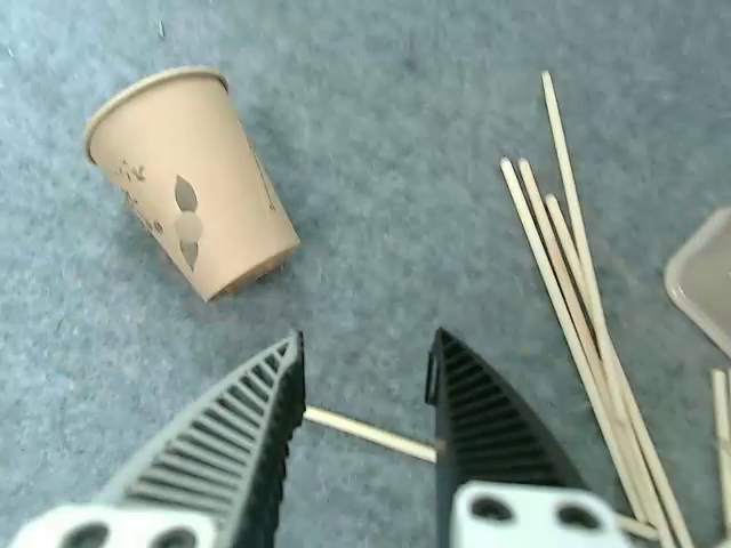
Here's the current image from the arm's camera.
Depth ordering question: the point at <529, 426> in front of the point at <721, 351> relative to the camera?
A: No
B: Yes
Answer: B
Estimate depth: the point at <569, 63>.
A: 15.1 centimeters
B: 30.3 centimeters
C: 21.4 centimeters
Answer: B
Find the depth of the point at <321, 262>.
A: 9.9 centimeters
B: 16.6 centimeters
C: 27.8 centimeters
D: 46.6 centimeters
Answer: C
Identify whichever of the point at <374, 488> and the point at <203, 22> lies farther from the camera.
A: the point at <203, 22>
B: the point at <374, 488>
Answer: A
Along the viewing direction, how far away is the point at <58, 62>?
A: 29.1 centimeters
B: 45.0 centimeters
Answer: A
